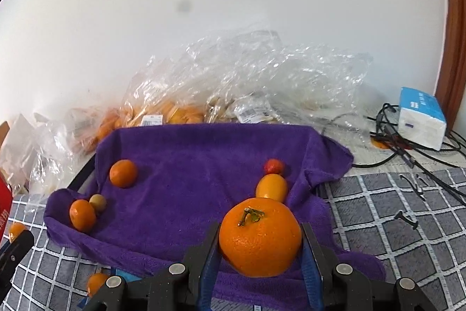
> If paint floods the photo upward from the bottom, does the large orange seen at column 259, row 231 stay clear of it longer than the small red fruit seen at column 274, row 166?
no
> A graduated filter darkens the photo progressively toward its top edge. Which of the small red fruit seen at column 274, row 166 or the large orange seen at column 259, row 231 gets darkened more?
the small red fruit
